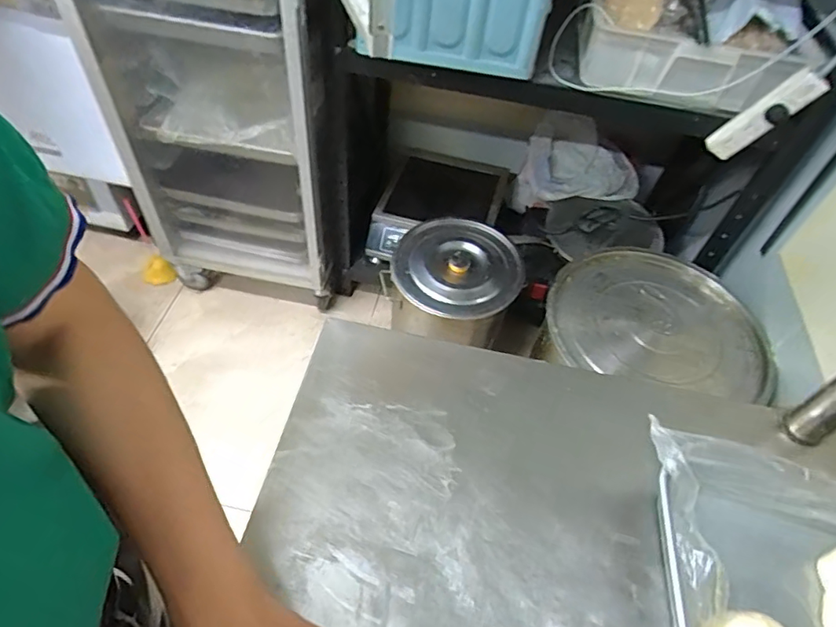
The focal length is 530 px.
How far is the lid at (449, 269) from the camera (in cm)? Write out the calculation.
Opposite edges: (389, 269), (525, 269)
True size ≈ 33.4 cm
Apparent size = 525 - 389 = 136 px
Distance = focal length * true size / apparent size = 530 * 33.4 / 136 = 130.2 cm
